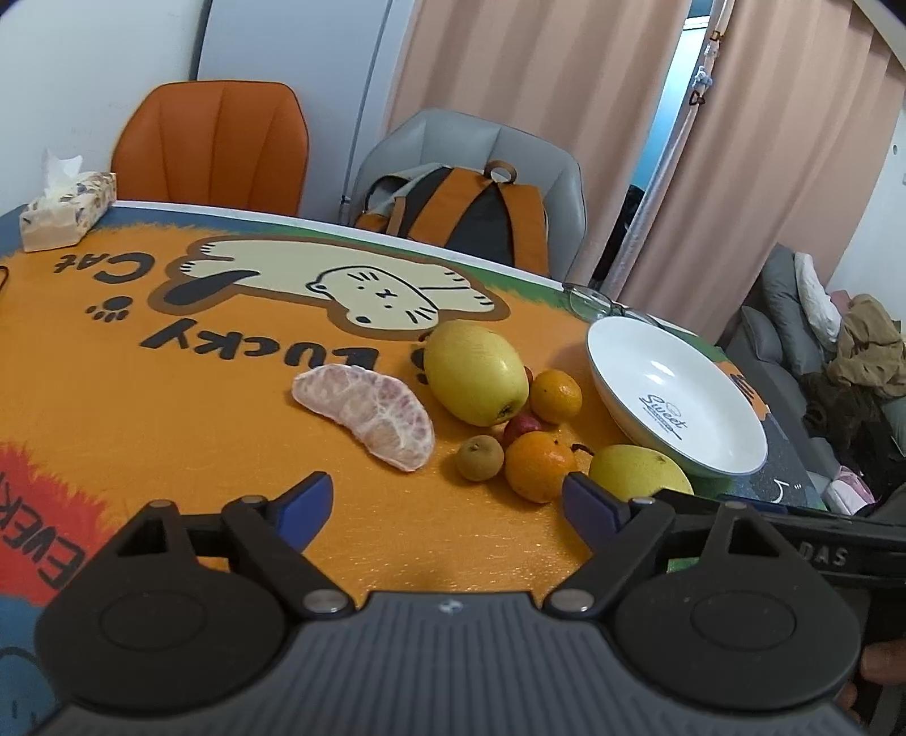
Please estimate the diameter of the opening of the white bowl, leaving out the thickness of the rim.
7.5in.
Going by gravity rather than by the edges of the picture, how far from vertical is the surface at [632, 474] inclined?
59 degrees.
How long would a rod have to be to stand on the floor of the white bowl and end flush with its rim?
1.3in.
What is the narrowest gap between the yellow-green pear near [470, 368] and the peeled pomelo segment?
0.6in.
